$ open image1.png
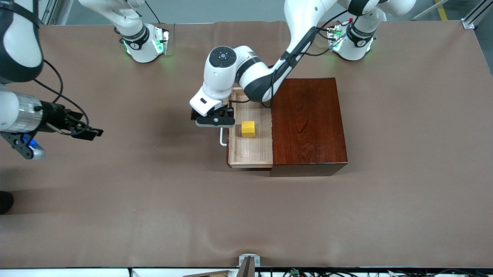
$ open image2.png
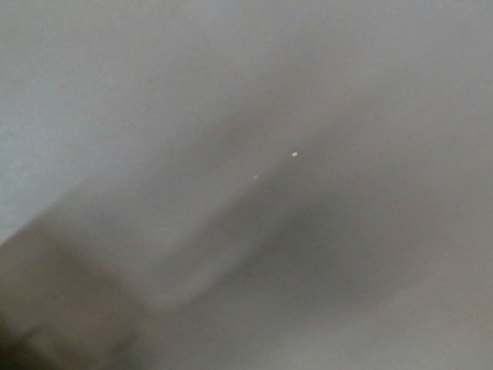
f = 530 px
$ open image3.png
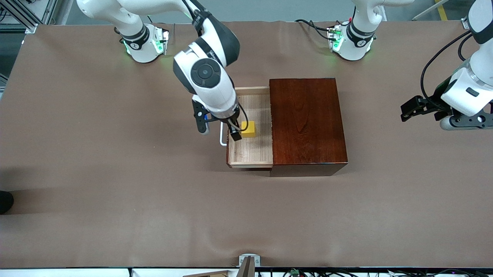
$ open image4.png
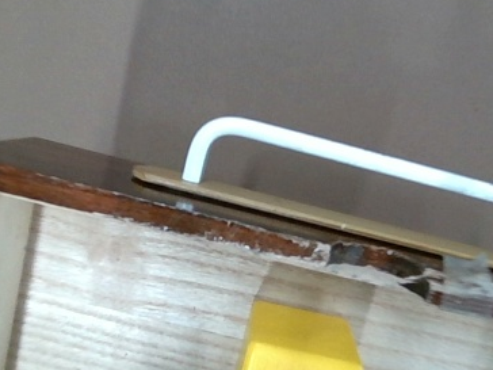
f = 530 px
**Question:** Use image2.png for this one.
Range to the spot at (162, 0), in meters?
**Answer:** 0.454 meters

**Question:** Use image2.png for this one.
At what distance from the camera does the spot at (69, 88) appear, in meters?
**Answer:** 0.495 meters

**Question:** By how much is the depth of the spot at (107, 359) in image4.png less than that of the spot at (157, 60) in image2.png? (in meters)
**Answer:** 0.211 meters

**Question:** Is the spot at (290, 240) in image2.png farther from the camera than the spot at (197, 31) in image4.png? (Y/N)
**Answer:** Y

